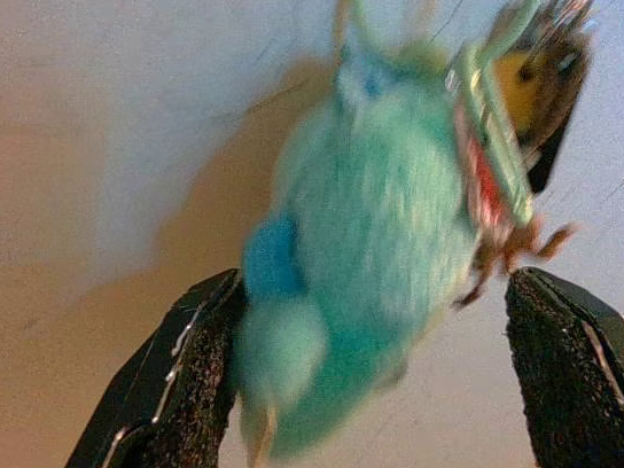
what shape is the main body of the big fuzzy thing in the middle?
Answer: it's a rounded, roughly oval shape.
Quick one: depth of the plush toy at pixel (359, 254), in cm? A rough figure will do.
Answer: about 8 cm
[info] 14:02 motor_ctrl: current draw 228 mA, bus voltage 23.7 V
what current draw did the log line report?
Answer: the log reported a current draw of 228 mA.
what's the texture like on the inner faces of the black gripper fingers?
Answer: rough and grainy
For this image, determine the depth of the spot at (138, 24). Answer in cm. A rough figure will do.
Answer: about 10 cm
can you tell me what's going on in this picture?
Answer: a blurry, fluffy teal toy-like item with straps and smaller trinkets attached is between two black gripper fingers, over a pale surface.
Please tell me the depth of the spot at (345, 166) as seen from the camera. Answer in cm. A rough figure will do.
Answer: about 9 cm
